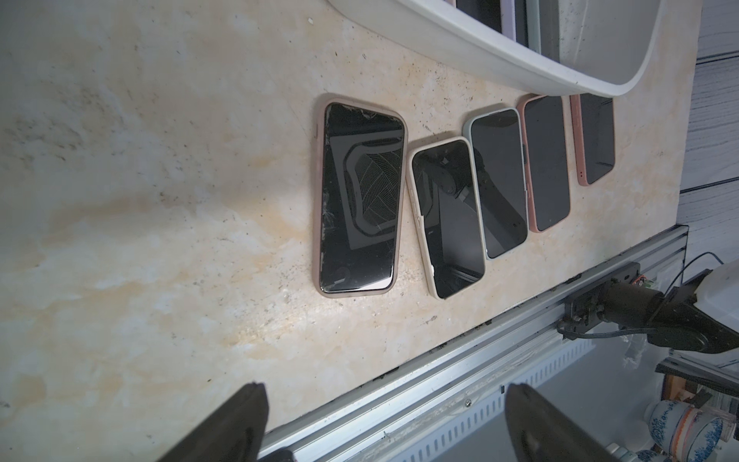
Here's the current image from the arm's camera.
Along the viewing direction, how far away is the phone at pixel (x=360, y=132)? Tell me briefly.
Answer: Maybe 21.6 cm.
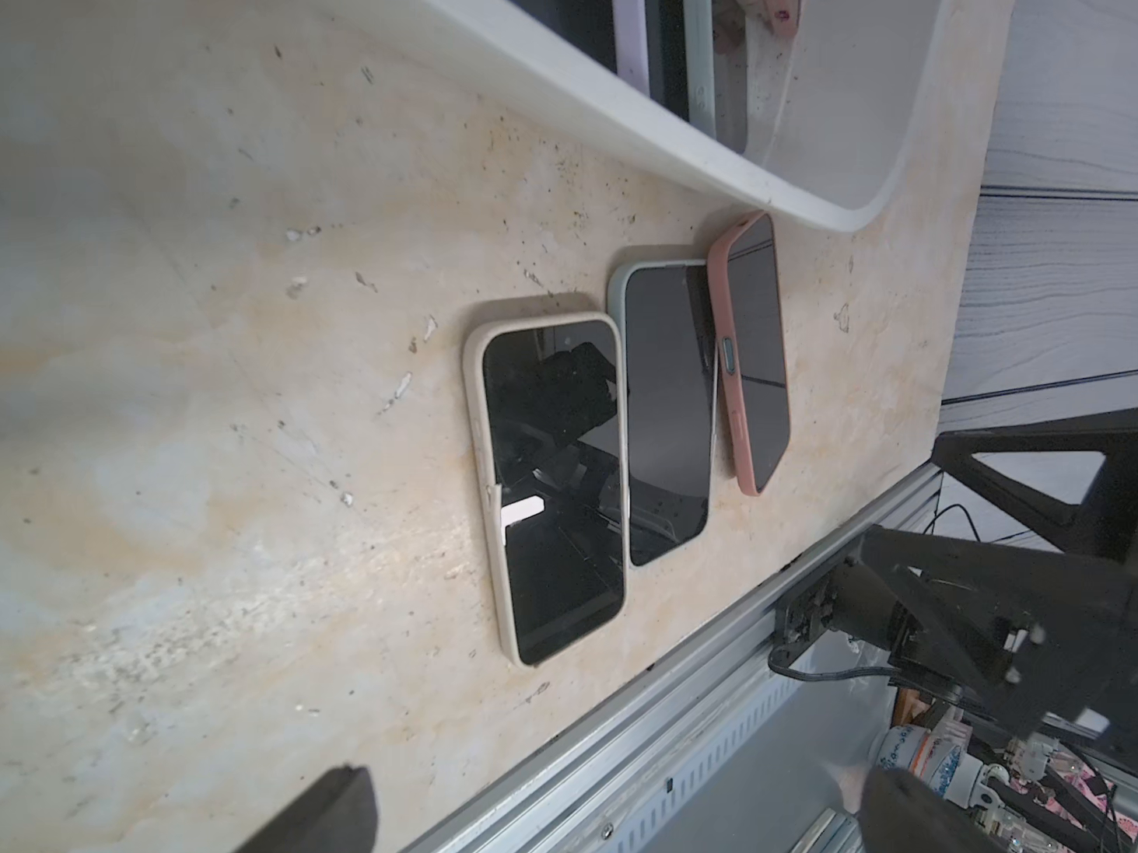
Along the viewing direction, how far away is the pink phone at pixel (x=741, y=256)? Tell me briefly.
Answer: Maybe 28.7 cm.
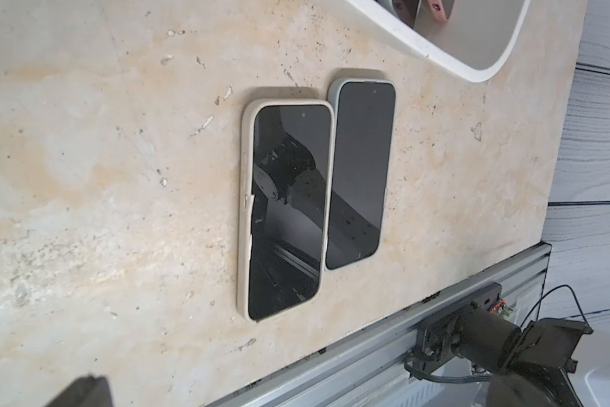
Along the viewing direction, how far away is the white-edged phone at pixel (x=290, y=128)? Tell me briefly.
Answer: Maybe 27.6 cm.
